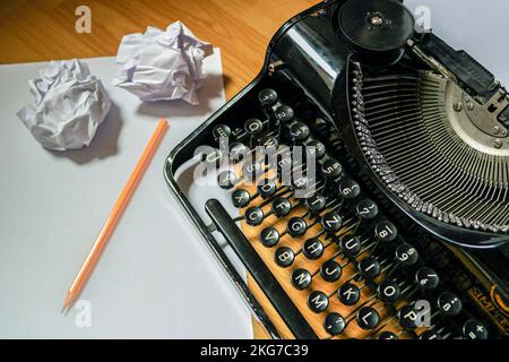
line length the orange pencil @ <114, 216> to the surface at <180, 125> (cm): 9.8
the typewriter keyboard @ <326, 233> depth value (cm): 67.5
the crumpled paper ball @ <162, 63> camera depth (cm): 71.7
